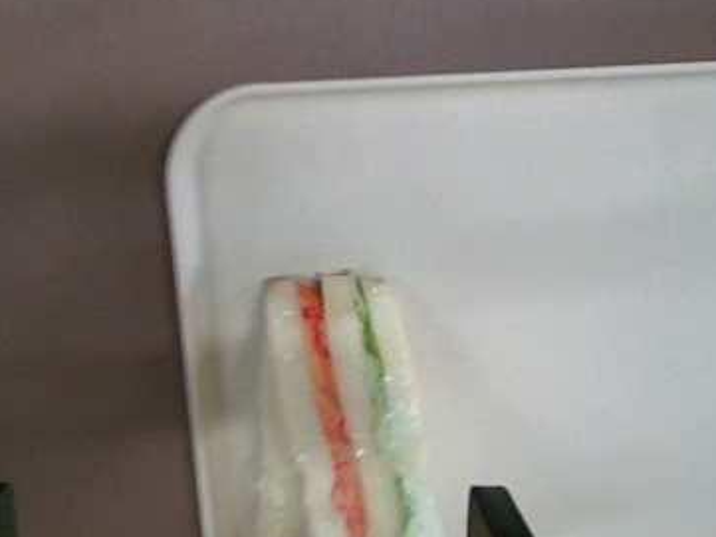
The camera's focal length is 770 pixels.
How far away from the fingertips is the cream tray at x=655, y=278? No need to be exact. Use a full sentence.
Right now, the cream tray at x=655, y=278 is 22 cm from the gripper tips.
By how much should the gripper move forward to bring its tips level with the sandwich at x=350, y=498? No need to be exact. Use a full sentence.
To be level with the sandwich at x=350, y=498, the gripper must still advance 8 cm.
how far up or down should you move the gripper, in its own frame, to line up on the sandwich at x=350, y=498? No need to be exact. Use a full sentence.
In the wrist view, the vertical jog that puts the tool tip in line with the sandwich at x=350, y=498 is 4 cm down.
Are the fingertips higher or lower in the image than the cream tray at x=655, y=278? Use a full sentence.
The fingertips are lower in the image.
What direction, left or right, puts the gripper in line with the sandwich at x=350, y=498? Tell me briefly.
Measured against the claw, the sandwich at x=350, y=498 lies right.
